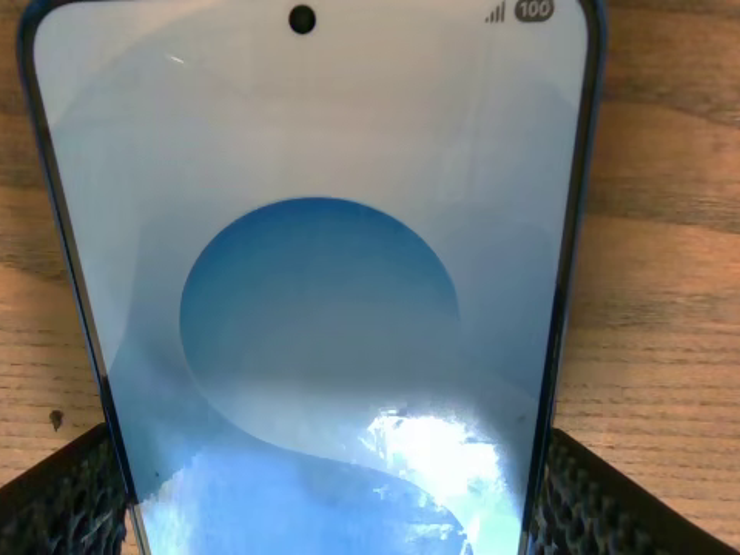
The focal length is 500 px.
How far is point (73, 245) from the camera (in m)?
0.074
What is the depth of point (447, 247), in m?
0.072
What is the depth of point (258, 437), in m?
0.084
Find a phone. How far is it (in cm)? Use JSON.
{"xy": [316, 156], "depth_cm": 6.8}
